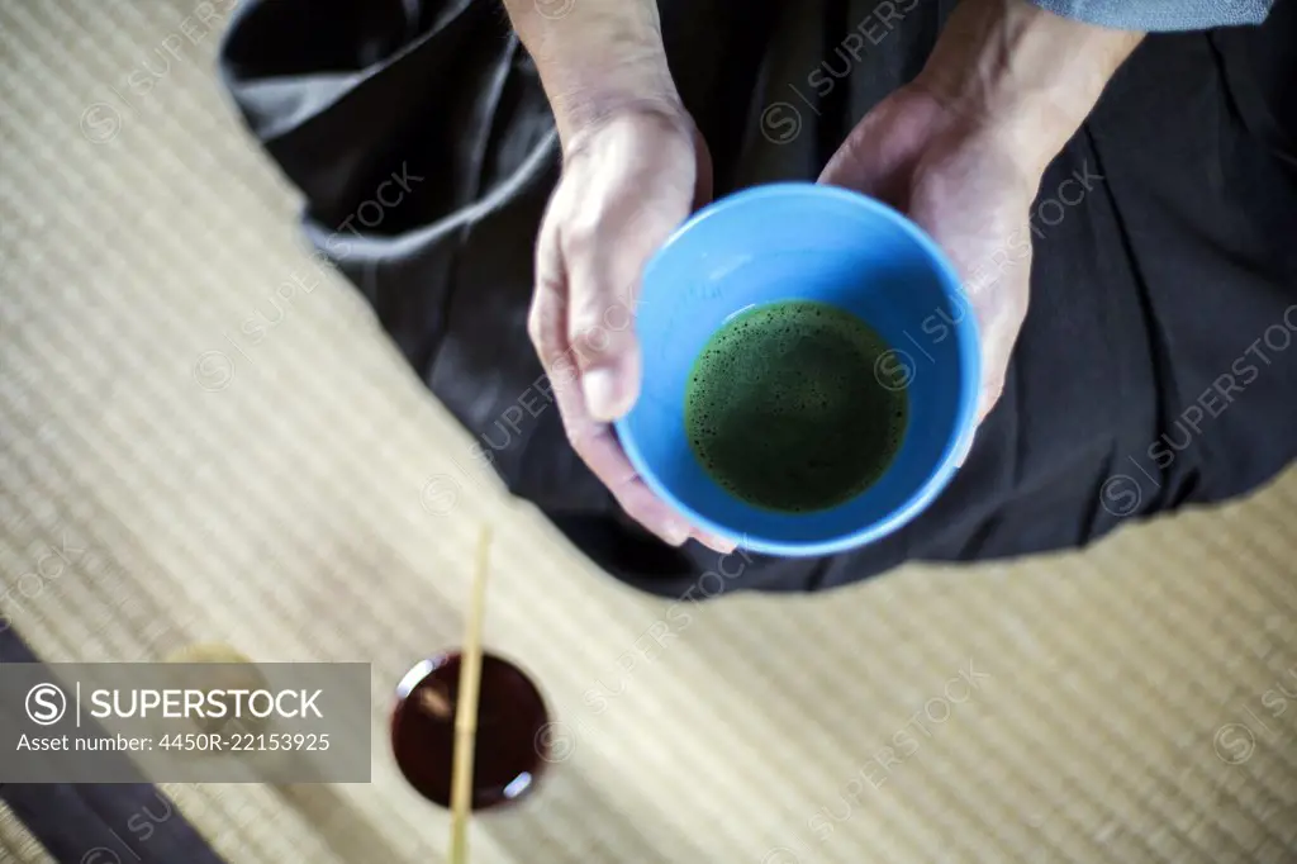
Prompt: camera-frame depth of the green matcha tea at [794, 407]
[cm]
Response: 47.3

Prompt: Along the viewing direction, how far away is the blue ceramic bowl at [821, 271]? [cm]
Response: 45.6

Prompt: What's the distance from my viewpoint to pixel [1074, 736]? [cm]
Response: 62.0

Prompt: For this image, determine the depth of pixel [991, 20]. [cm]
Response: 50.6

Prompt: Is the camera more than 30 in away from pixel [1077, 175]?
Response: No

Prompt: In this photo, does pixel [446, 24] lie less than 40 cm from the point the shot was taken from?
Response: No

